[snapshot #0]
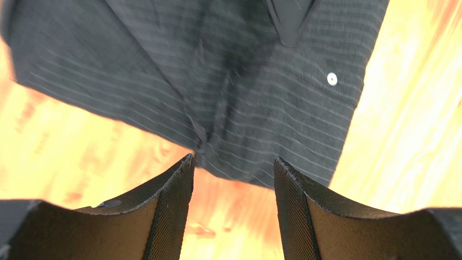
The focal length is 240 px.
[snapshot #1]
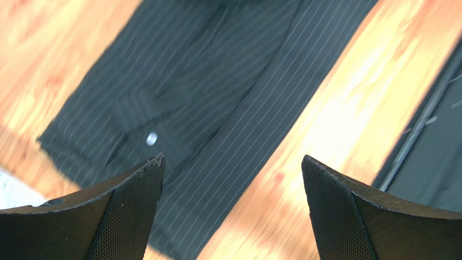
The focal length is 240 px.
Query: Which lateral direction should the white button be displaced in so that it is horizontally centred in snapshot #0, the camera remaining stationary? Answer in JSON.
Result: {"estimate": "left"}
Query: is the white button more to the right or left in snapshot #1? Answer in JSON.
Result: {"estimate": "left"}
